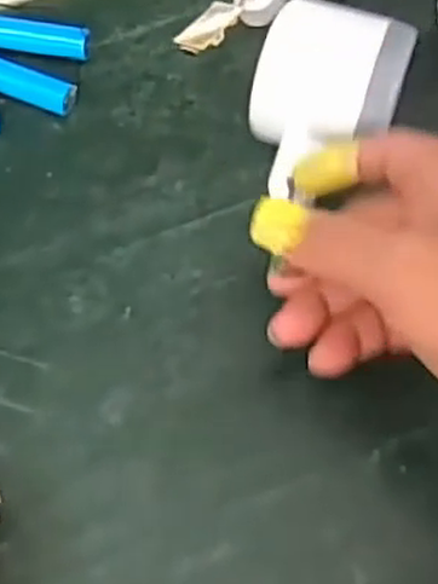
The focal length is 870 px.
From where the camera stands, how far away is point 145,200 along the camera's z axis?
36.2 cm

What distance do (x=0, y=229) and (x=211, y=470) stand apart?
0.131m

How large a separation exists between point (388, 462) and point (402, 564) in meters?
0.034

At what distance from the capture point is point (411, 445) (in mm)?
324

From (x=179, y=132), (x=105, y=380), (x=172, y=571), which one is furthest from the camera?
(x=179, y=132)

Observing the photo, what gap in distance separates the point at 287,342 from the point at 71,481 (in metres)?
0.096

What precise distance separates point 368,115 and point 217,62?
96 millimetres

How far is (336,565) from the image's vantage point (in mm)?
309

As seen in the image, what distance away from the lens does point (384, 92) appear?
1.057ft

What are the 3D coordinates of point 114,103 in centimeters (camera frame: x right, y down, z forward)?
(-4.7, -8.4, 38.2)

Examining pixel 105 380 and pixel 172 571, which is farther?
pixel 105 380

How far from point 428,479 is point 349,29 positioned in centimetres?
16.9

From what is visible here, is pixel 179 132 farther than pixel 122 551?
Yes

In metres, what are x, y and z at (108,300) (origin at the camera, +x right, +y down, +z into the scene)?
(-0.044, 0.003, 0.347)

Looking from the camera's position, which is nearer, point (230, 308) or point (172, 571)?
point (172, 571)

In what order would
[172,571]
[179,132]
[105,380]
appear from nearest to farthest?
[172,571]
[105,380]
[179,132]

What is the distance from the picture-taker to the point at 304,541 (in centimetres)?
31.1

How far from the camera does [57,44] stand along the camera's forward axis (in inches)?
15.06

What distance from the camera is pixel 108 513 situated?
12.39 inches

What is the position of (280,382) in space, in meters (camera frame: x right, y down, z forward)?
(0.023, 0.034, 0.332)

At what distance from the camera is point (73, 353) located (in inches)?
13.33

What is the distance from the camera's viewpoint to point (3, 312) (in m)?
0.344

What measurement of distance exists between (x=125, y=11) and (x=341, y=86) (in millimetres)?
128
